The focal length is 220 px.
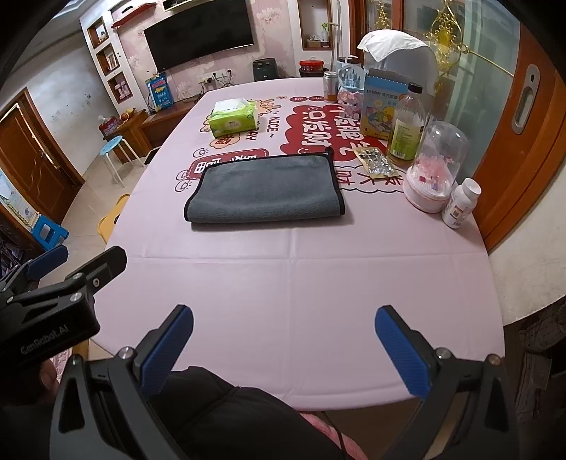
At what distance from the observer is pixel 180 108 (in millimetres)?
1803

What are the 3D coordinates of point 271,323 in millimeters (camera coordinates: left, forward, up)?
(19, 301, -117)

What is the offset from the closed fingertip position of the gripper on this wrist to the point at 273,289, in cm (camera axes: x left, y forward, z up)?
(1.7, 19.9, -3.4)

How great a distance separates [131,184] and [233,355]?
231.1 cm

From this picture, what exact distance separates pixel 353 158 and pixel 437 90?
1.383ft

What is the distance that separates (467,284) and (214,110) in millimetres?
780

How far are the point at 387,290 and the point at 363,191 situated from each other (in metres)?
0.205

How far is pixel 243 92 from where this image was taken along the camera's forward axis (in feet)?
2.565

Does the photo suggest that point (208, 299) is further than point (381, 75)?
No

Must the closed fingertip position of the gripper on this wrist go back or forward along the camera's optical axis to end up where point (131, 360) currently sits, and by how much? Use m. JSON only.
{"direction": "back", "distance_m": 0.069}

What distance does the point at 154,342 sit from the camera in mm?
72

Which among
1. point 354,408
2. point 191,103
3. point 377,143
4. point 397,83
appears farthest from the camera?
point 191,103

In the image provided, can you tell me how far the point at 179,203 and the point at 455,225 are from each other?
597 mm

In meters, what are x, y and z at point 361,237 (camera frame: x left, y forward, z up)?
(-0.132, 0.358, 0.010)

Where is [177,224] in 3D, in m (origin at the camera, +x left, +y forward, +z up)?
(0.227, 0.421, 0.041)

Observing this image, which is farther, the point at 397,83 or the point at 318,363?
the point at 397,83

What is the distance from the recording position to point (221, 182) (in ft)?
1.479

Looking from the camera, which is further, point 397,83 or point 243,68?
point 243,68

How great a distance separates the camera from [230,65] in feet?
5.365

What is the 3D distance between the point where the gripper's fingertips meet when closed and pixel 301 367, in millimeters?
192

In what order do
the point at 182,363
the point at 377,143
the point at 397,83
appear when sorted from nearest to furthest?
1. the point at 182,363
2. the point at 397,83
3. the point at 377,143

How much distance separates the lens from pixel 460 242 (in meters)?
0.326

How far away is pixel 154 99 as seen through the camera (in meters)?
1.796

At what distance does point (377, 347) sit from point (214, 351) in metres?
0.239

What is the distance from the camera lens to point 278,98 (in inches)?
27.47

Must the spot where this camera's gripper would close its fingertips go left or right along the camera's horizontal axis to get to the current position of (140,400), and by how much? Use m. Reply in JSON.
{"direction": "left", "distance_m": 0.046}

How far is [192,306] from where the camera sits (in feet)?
1.070
